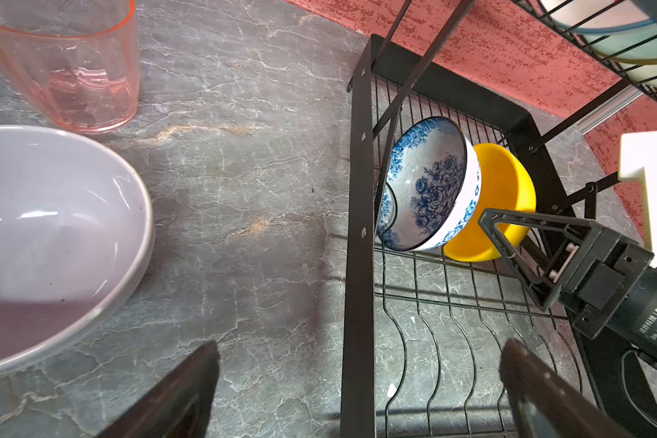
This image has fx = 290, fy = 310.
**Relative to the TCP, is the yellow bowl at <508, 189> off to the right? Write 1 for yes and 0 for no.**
1

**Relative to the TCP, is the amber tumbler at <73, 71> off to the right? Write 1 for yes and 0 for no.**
0

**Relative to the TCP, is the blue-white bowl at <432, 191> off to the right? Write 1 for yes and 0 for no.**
1

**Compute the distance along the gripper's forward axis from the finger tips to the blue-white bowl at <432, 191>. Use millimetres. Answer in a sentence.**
Along the tool axis, the blue-white bowl at <432, 191> sits beyond the tool tip by 203 millimetres.

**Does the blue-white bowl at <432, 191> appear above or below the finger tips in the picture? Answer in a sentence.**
In the picture, the blue-white bowl at <432, 191> is above the finger tips.

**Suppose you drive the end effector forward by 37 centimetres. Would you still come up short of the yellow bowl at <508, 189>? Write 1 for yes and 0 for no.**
0

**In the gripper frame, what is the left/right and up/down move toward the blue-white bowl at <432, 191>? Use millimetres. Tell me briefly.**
Shift 78 millimetres right and 42 millimetres down.

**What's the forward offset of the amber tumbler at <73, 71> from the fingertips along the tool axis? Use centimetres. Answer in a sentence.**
The axial distance from the jaws to the amber tumbler at <73, 71> is 13.1 centimetres.

